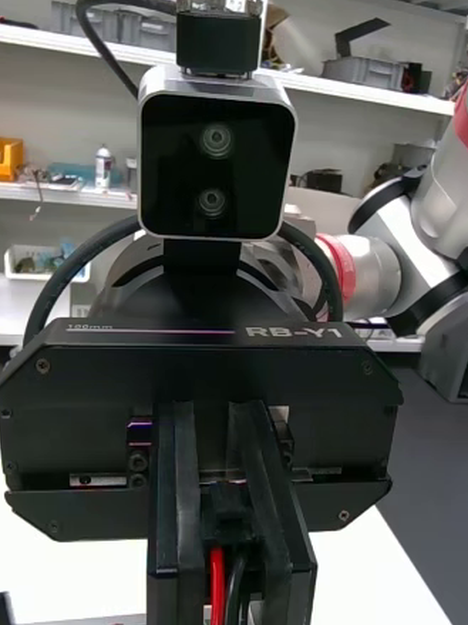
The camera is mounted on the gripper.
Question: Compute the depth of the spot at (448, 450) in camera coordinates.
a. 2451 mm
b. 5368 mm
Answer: a. 2451 mm

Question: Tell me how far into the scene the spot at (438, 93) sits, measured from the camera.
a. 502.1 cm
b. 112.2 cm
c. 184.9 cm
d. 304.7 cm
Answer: d. 304.7 cm

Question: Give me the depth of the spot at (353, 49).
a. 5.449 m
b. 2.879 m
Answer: b. 2.879 m

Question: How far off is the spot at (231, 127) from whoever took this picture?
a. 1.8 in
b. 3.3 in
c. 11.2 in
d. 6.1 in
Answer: d. 6.1 in

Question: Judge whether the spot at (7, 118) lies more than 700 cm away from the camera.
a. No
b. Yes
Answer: a. No

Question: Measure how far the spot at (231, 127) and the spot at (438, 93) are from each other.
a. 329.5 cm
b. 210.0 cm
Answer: a. 329.5 cm

